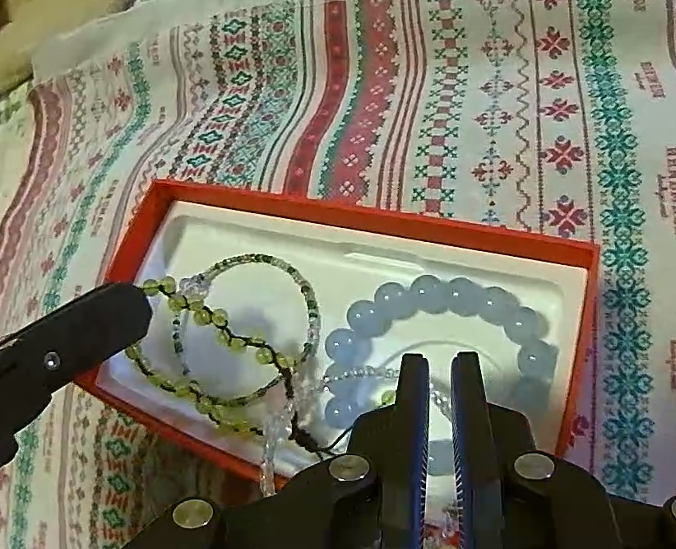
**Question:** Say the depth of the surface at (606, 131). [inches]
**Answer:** It's 7.5 in away.

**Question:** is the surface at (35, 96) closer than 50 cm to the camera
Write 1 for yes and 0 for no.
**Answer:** 1

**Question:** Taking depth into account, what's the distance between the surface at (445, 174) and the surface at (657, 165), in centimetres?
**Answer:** The distance is about 9.3 cm.

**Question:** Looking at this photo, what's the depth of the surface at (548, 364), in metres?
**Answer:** 0.137 m, roughly.

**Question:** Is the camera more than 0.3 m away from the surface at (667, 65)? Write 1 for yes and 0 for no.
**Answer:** 0

